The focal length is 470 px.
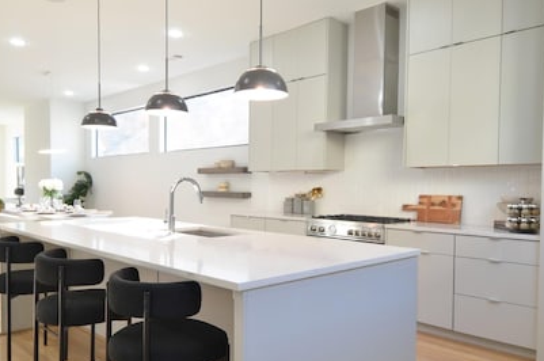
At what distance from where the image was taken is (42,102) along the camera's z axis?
9.60 meters

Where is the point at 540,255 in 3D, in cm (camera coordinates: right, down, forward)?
(178, 50, 309)

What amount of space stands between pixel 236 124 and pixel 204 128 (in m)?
0.75

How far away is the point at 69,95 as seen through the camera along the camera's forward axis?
9088mm

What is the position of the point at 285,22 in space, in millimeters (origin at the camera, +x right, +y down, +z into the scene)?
(140, -1643, 4947)

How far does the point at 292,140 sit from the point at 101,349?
283 centimetres

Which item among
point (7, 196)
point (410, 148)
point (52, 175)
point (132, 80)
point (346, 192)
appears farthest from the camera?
point (7, 196)

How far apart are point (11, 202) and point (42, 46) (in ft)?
20.7

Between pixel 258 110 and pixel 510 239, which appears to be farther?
pixel 258 110

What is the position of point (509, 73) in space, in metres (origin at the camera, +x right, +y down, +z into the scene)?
(1.77, -0.79, 3.53)

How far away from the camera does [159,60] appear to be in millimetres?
6518

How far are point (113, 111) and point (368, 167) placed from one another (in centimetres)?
599

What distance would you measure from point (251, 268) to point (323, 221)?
8.59 ft

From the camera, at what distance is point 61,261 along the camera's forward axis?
232 centimetres

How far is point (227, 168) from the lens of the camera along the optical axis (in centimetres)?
616

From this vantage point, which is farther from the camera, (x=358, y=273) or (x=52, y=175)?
(x=52, y=175)

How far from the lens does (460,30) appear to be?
3809mm

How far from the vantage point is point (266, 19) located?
488 centimetres

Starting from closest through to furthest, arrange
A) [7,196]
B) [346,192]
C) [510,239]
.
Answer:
[510,239] < [346,192] < [7,196]

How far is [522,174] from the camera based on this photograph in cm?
374

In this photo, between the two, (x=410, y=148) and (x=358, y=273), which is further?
(x=410, y=148)

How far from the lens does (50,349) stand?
3.37m

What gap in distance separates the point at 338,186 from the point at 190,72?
3299 millimetres
